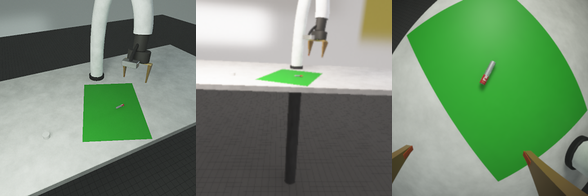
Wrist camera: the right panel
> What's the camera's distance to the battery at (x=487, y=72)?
188 mm
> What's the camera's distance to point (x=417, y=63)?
190 mm
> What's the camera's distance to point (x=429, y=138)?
191 mm
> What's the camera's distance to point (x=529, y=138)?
204 mm
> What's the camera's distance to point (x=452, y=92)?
194 mm
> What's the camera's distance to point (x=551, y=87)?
208 mm
